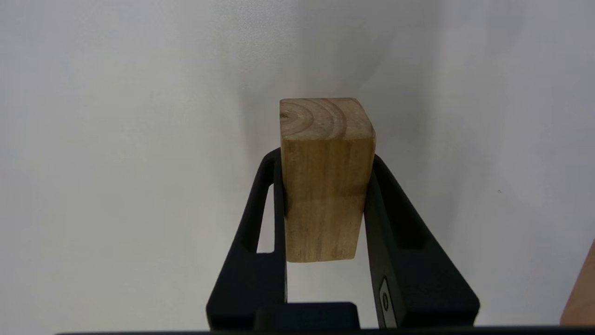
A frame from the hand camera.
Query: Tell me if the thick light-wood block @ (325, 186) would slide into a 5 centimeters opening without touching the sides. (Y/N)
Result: Y
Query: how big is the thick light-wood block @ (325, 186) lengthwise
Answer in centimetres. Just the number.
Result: 6.3
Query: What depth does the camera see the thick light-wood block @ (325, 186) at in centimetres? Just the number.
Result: 10.1
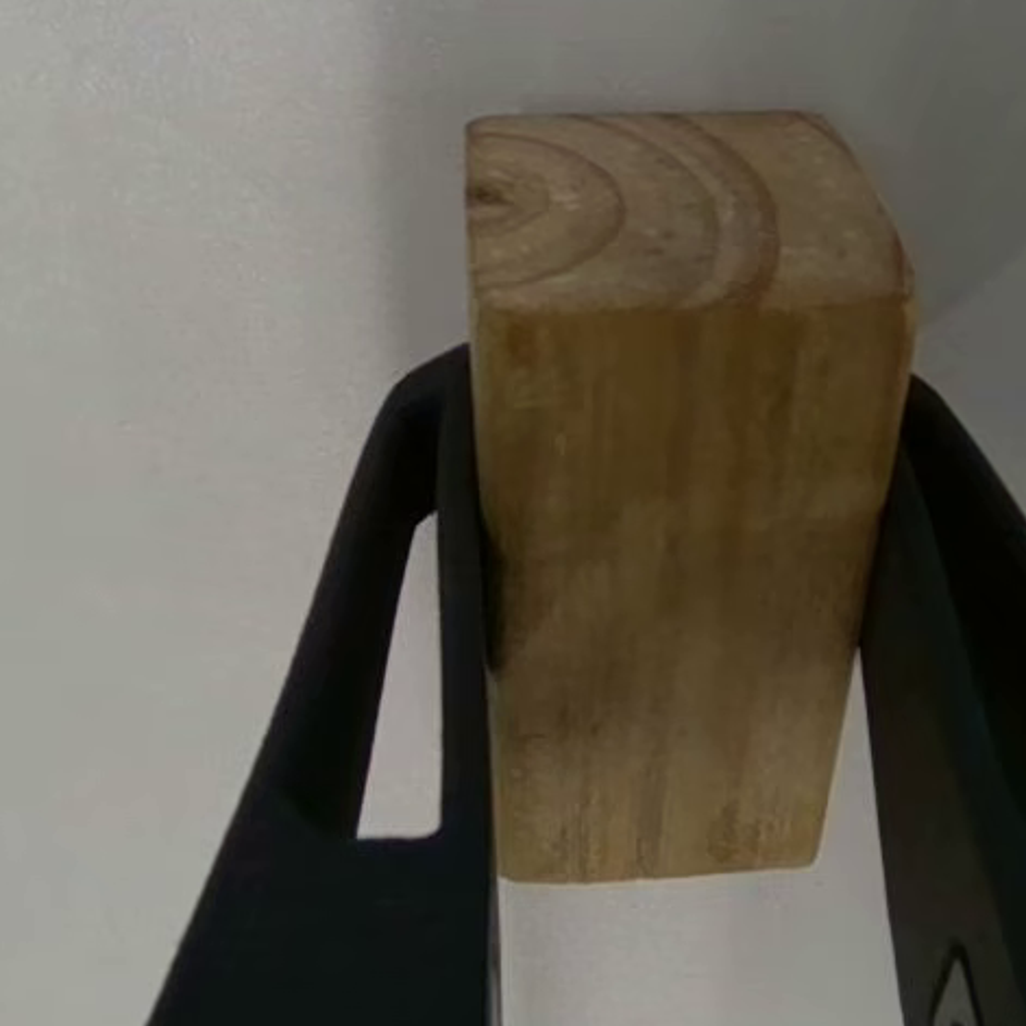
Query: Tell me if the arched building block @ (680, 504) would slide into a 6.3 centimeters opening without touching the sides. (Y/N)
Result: Y
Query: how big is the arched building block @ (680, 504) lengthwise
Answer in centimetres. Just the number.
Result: 6.3
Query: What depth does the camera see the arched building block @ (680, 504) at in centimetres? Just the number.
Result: 9.6
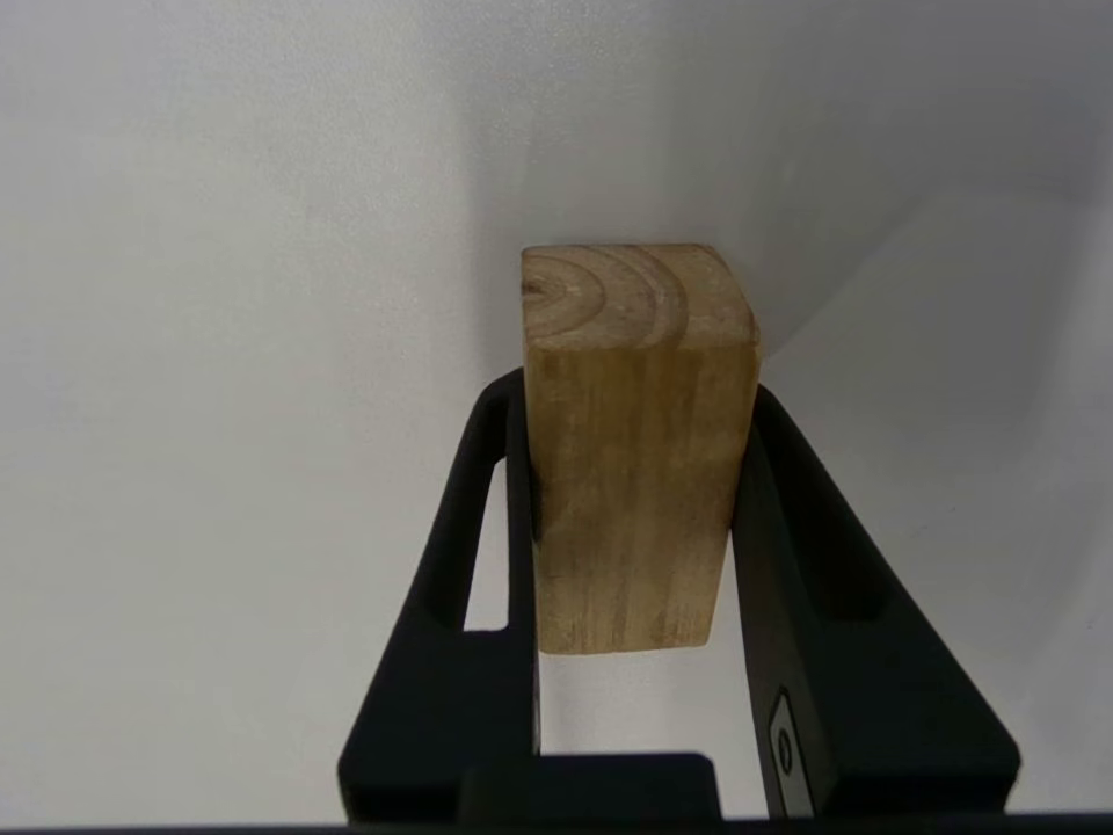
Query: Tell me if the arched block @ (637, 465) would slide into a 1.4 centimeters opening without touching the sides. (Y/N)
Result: N
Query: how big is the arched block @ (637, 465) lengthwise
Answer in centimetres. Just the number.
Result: 6.0
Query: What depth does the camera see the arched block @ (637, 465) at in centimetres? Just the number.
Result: 9.1
